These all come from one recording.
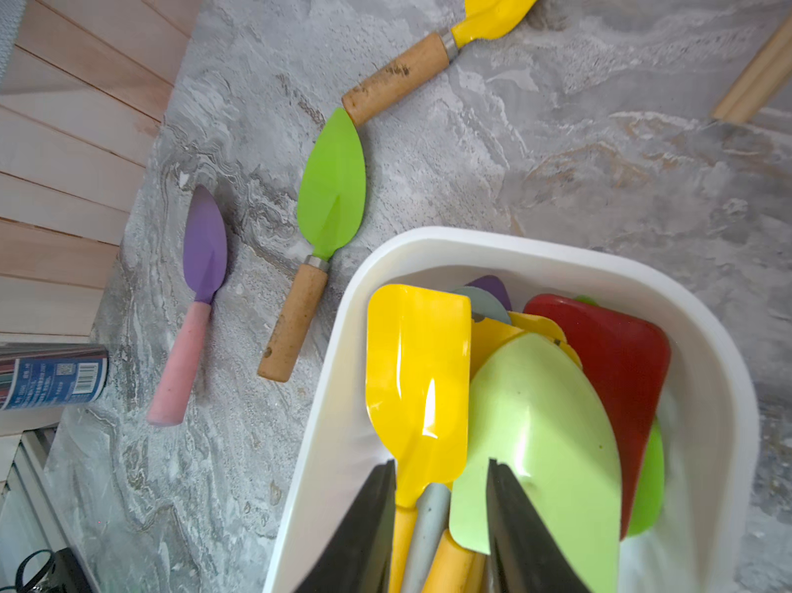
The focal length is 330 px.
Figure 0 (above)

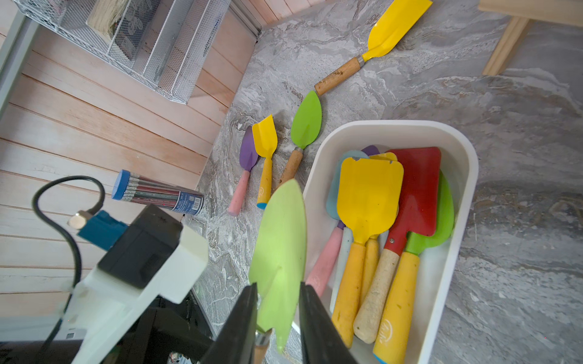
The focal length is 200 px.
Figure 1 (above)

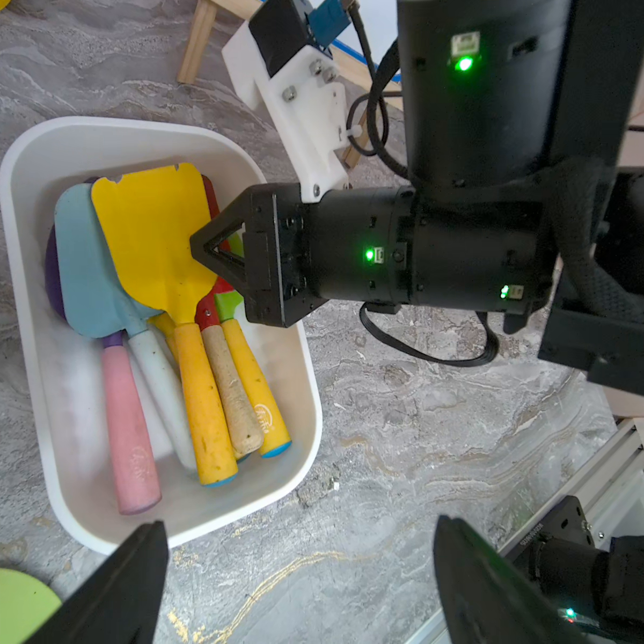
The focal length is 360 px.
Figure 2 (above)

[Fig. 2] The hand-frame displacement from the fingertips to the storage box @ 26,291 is 14 cm to the left, 2 cm up and 12 cm forward.
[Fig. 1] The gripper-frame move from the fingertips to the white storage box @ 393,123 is 12 cm to the right, 4 cm up and 16 cm forward.
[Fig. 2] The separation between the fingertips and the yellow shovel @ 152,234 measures 20 cm.
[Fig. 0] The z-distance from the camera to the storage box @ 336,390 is 17 cm.
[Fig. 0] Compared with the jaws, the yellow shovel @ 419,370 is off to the left.
